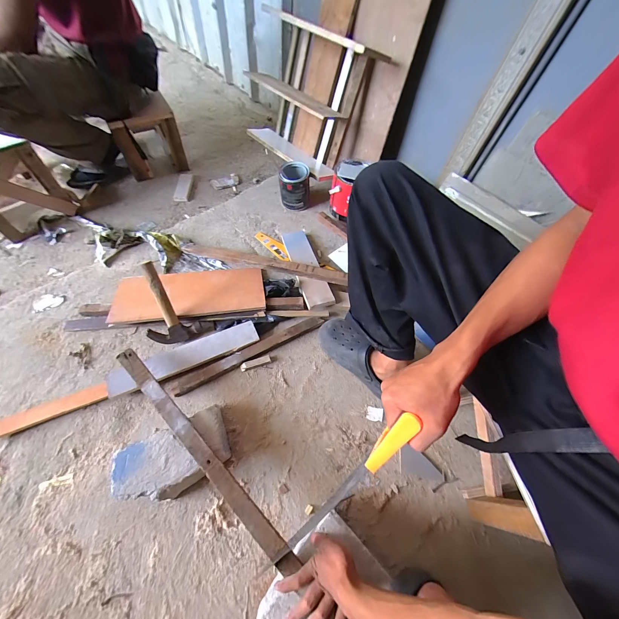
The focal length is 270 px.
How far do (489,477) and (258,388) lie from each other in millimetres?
544

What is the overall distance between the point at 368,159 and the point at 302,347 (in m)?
0.739

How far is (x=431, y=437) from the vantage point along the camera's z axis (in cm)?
29.7

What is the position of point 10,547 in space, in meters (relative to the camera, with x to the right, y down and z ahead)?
(-0.556, 0.443, 0.508)

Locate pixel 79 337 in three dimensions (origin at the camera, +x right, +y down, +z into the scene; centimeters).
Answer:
(-60.3, 7.4, 71.8)

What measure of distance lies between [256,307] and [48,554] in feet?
2.033

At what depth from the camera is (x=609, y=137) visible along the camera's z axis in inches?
9.97

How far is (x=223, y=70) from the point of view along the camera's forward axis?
1513mm

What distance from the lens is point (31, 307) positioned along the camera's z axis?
754mm

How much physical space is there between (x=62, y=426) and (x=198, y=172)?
99.4 centimetres

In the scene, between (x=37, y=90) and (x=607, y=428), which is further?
(x=37, y=90)

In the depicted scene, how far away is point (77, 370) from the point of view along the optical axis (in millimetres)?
680

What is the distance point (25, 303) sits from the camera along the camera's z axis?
762 mm

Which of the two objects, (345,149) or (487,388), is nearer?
(487,388)

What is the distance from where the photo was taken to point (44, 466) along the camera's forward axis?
22.67 inches

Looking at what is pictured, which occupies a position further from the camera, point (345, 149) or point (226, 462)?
point (345, 149)

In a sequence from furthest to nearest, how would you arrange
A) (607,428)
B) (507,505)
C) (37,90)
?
(37,90)
(507,505)
(607,428)

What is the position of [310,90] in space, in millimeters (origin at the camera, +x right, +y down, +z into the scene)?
(3, -777, 971)

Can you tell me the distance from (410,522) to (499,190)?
2.981 feet

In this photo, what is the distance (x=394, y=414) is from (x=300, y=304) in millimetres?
497

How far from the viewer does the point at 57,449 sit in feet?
1.938

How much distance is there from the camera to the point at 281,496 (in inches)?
22.85

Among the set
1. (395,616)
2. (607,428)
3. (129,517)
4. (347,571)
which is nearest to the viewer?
(607,428)
